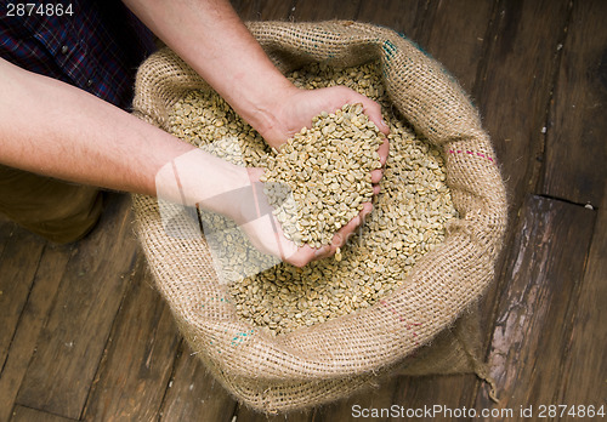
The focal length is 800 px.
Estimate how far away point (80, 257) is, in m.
1.391
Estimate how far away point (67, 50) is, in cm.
112.7
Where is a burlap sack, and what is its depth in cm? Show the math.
Location: (396, 313)
Endpoints: (272, 411), (410, 44)
Apparent size = sqrt((410 - 272)**2 + (411 - 44)**2) = 392 px
Real size ~ 53.0 cm
Depth = focal length * real size / apparent size = 800 * 53.0 / 392 = 108.2 cm
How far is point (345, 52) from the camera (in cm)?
115.0
